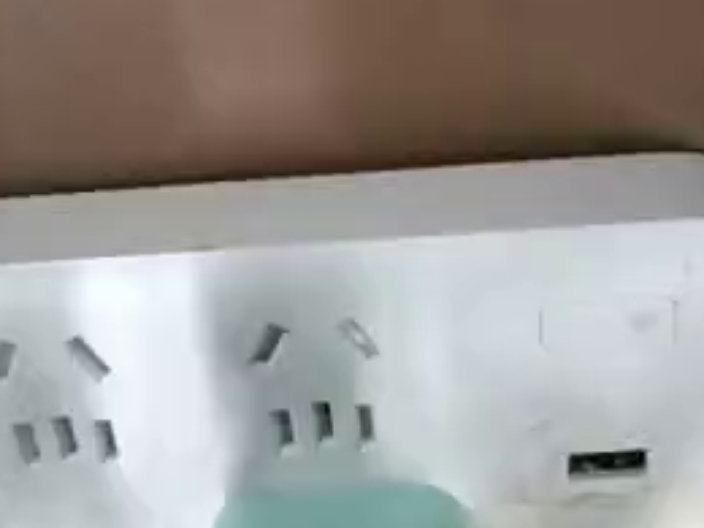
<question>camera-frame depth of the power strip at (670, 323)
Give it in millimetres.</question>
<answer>153</answer>
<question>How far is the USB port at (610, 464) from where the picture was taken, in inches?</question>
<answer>6.5</answer>
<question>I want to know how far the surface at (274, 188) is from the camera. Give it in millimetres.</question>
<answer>169</answer>
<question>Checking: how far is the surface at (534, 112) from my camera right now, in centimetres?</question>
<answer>16.9</answer>
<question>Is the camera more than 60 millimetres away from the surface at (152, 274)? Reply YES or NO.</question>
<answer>YES.</answer>
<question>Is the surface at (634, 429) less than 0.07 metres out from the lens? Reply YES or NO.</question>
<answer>NO.</answer>
